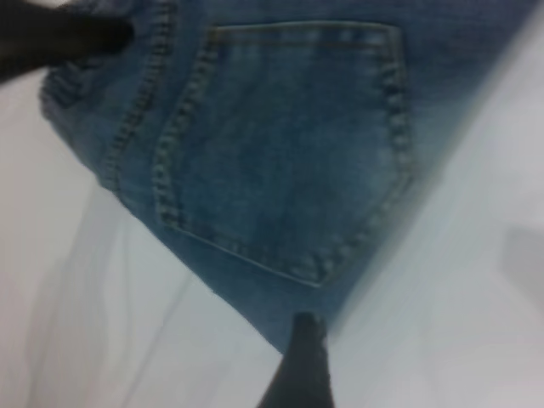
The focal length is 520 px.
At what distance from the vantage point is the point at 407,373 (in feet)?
0.928

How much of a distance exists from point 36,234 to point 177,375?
222 mm

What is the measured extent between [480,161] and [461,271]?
56 millimetres

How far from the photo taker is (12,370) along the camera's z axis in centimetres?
56.8

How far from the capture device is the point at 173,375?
0.402 m

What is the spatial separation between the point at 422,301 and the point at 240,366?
14.5cm

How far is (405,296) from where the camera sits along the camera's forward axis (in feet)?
0.923

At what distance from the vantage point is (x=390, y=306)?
287 millimetres

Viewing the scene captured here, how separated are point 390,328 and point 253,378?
11.3cm

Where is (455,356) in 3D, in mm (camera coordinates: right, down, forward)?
(96, 76, 266)

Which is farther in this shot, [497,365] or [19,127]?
[19,127]

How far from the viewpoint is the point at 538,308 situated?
0.792 ft

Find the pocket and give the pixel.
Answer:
[289, 144]

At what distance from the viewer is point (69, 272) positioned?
48.3 centimetres

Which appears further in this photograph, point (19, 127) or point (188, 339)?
point (19, 127)

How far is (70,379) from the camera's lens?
496 mm

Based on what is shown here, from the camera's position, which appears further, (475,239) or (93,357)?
(93,357)

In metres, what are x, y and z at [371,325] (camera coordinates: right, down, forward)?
(0.059, 0.067, 0.295)
